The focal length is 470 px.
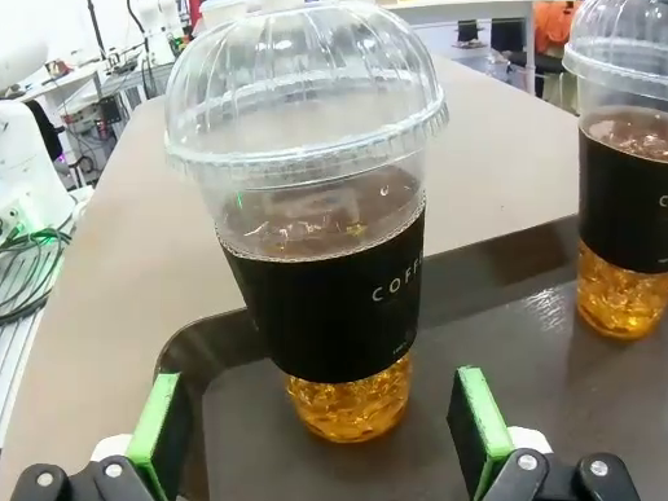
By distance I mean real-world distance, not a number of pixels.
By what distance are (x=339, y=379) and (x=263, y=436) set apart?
0.075 meters

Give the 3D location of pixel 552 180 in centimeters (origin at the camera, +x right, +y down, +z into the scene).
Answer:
(19.7, -6.3, 39.0)

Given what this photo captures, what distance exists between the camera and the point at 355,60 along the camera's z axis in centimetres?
11.7

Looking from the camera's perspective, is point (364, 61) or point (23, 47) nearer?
point (364, 61)

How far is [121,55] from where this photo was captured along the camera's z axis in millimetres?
2429

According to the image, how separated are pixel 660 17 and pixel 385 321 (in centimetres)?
16.2

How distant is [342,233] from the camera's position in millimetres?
131

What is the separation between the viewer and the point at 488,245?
27.7 centimetres

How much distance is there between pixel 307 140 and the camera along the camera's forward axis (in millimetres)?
115

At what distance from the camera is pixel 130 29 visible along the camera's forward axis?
7.931 ft

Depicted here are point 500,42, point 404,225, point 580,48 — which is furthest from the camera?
point 500,42

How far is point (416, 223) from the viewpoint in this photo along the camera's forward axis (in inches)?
5.73

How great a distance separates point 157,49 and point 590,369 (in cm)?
247.0

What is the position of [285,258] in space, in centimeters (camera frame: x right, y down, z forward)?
(-1.4, 0.2, 13.6)

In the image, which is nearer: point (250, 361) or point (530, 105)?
point (250, 361)

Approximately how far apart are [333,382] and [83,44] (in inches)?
109.47

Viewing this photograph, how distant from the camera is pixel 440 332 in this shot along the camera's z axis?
25.9cm

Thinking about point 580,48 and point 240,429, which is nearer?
point 580,48

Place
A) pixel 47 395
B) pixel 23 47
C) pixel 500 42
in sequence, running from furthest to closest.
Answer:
pixel 500 42
pixel 23 47
pixel 47 395

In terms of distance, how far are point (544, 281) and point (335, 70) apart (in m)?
0.220

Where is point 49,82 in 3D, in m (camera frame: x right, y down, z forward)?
(-1.457, -0.864, 1.986)

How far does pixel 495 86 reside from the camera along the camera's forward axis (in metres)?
0.635

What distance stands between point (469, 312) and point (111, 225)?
1.187ft
